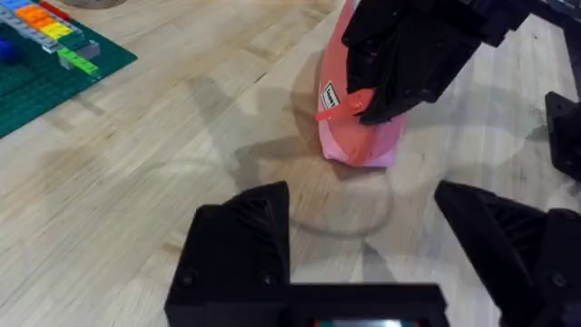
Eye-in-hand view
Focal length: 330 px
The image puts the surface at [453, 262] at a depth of 0.306 m.
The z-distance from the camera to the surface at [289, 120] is 0.360 m.
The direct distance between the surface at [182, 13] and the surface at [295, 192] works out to 0.289 m.
